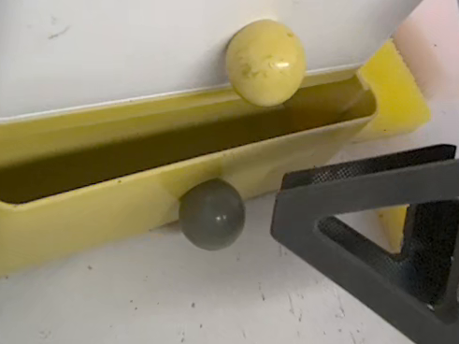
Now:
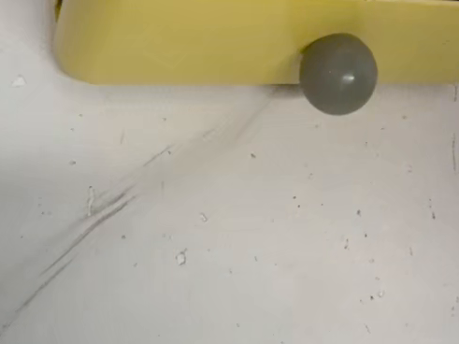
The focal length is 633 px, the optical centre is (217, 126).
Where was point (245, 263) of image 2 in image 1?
out of view
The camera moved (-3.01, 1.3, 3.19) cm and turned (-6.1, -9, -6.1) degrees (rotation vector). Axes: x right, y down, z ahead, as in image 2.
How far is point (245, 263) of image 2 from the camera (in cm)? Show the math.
Match in image 1: out of view, so can't triangulate
Depth ≈ 23.5 cm
